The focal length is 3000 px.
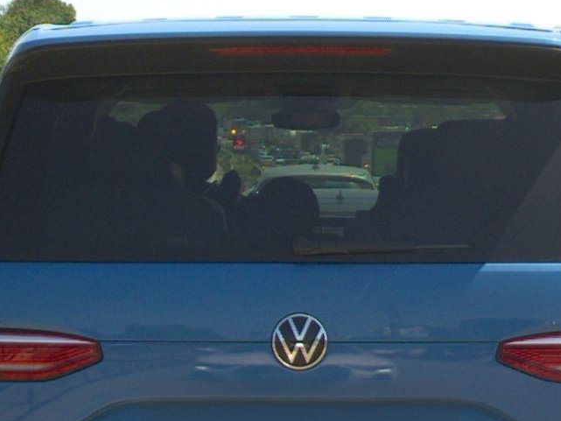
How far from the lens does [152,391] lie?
22.9 ft

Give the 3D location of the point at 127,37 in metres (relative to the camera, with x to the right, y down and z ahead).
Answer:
(-0.39, -0.44, 7.61)

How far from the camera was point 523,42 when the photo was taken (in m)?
7.34

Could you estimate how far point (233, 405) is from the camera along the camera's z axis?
22.9ft

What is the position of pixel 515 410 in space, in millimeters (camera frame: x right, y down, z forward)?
(546, 463, 6968)

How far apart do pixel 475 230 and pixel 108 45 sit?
100 cm

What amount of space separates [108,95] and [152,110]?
0.12m

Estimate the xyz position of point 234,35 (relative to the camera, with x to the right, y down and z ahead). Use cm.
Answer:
(-12, -43, 743)

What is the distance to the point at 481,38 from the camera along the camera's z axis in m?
7.72

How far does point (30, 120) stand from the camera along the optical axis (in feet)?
23.4

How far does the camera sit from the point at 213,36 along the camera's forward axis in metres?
7.45

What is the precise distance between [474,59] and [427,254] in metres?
0.50

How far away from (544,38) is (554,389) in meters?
1.15

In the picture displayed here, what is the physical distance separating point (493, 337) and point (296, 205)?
0.77 m

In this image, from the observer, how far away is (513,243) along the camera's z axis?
700 centimetres

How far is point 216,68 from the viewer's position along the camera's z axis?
7046mm

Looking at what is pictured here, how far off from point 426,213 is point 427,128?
0.24 meters

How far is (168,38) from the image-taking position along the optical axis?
768 cm
